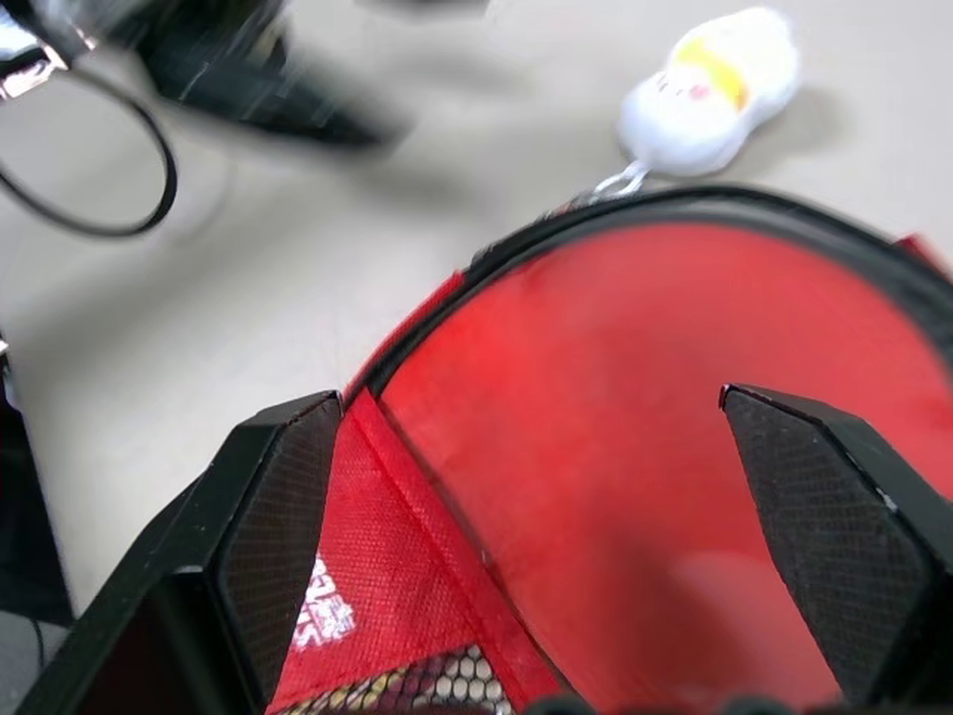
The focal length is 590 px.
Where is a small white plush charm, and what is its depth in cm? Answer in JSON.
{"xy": [730, 75], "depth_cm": 21.4}
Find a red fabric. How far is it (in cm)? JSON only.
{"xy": [557, 405], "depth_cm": 19.3}
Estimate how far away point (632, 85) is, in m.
0.269
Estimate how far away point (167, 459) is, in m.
0.221
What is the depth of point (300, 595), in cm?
8.1
